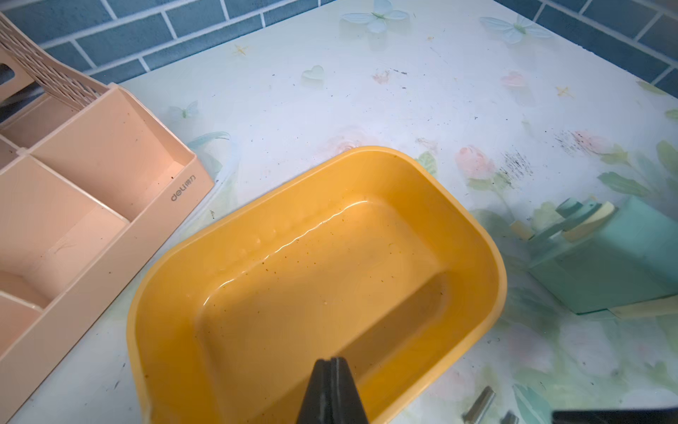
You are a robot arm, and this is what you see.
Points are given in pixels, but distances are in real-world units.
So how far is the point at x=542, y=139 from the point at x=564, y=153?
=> 30 mm
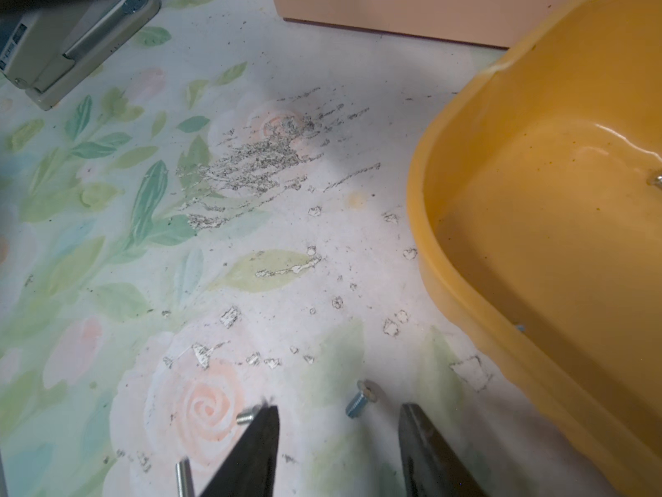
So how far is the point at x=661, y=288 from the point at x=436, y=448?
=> 146 mm
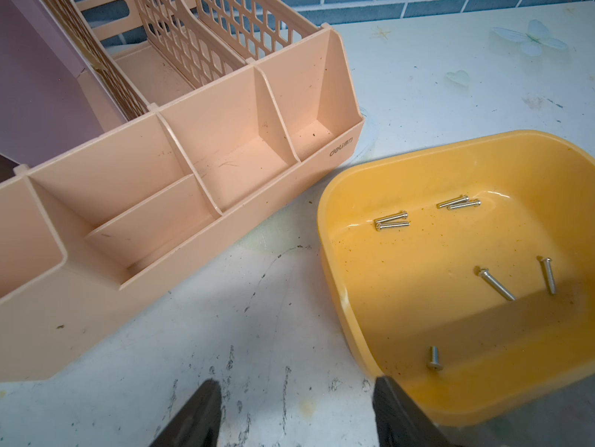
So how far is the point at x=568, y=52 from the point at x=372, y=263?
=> 525 mm
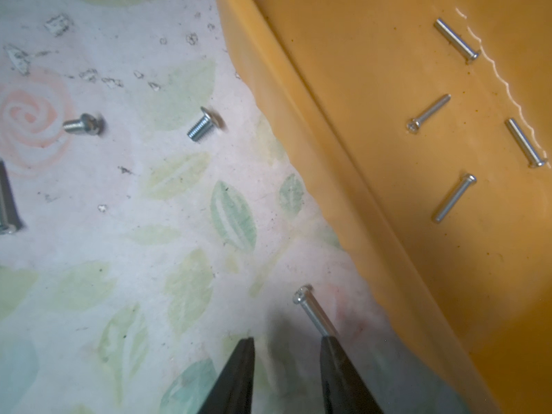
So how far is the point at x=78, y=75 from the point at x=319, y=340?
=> 177 mm
